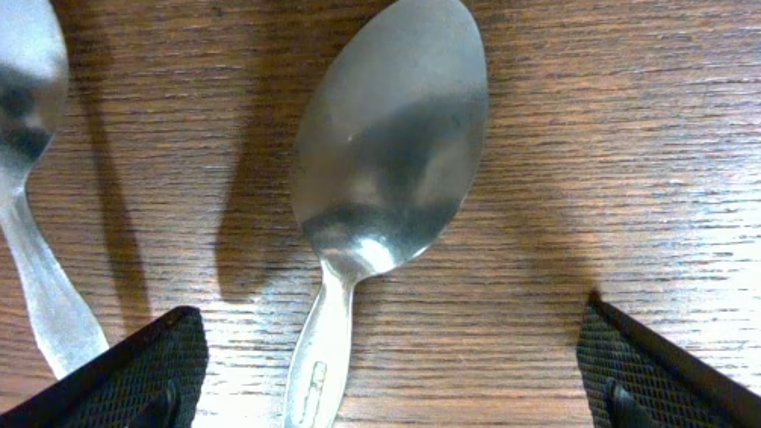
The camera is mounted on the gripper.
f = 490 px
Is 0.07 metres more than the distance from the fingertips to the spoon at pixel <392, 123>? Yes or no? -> Yes.
